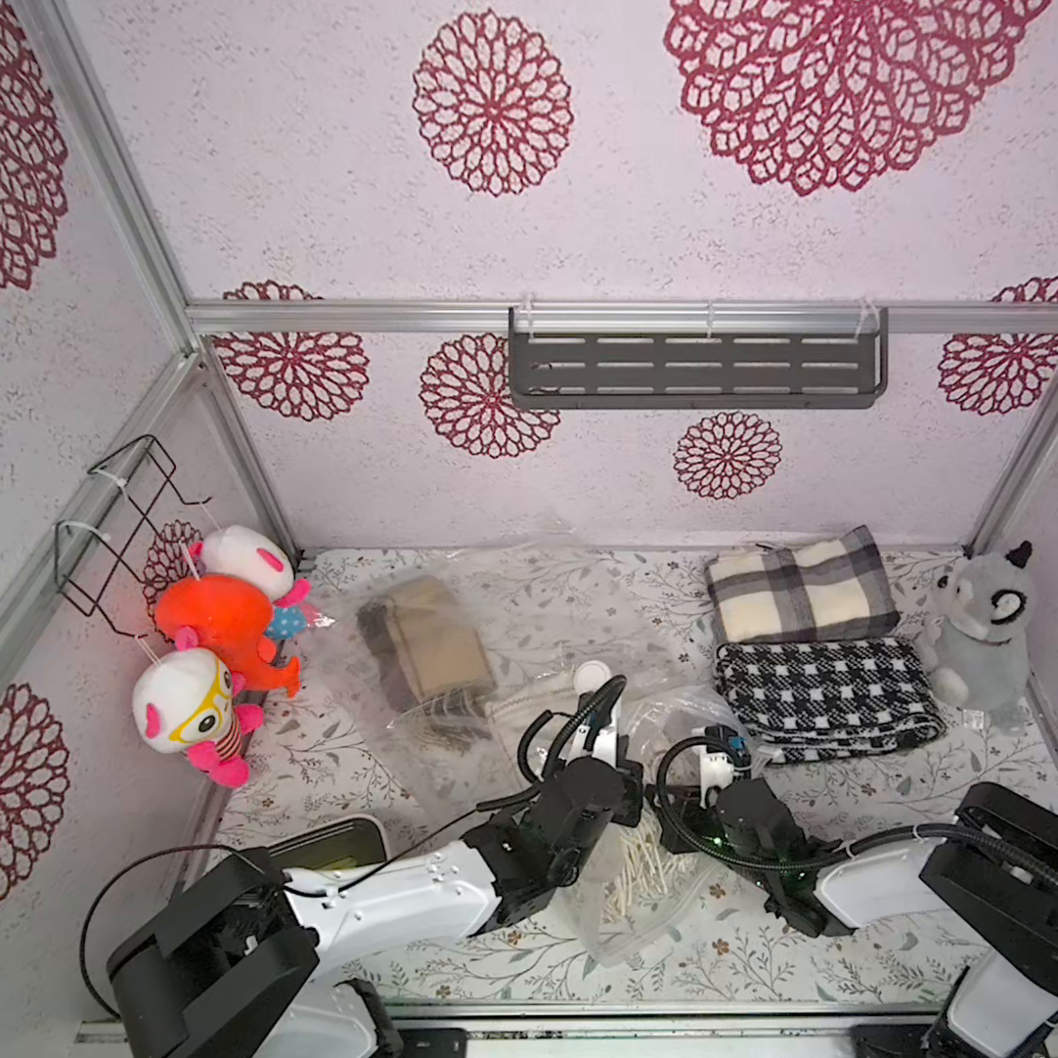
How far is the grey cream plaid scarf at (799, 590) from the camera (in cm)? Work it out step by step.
Endpoints: (710, 604), (888, 575)
Actual span ≈ 27.2 cm
Span in the image = sqrt((888 - 710)^2 + (604 - 575)^2) = 180 px
Focal length ≈ 730 px
Depth = focal length * actual span / span in the image = 730 * 27.2 / 180 = 110.3 cm
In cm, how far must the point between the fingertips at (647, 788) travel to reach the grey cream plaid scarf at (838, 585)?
44.5
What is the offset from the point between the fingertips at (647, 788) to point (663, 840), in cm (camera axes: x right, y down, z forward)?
1.2, 3.7, -8.9
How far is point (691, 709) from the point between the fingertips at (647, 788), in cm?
14.3
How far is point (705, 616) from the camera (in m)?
1.149
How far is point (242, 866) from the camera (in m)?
0.464
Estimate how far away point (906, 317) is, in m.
0.939
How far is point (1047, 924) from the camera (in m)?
0.463
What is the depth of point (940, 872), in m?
0.494
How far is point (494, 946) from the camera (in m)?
0.838
